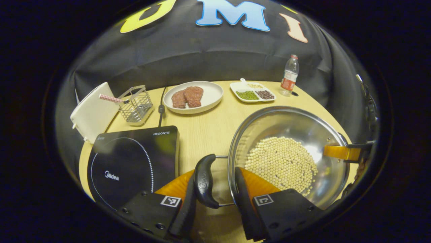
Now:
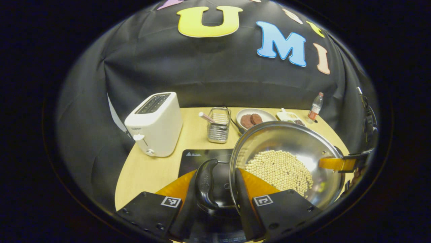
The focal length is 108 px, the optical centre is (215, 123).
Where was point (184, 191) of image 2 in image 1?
on the gripper
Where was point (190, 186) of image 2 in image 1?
on the gripper
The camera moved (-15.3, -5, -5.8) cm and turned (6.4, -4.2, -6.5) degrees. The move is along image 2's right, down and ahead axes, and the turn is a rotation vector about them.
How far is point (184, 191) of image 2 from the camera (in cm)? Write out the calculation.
In image 1: it moves with the camera, so can't triangulate
Depth by eye ≈ 8.4 cm
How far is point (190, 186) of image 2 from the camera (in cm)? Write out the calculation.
In image 1: it moves with the camera, so can't triangulate
Depth by eye ≈ 9.6 cm
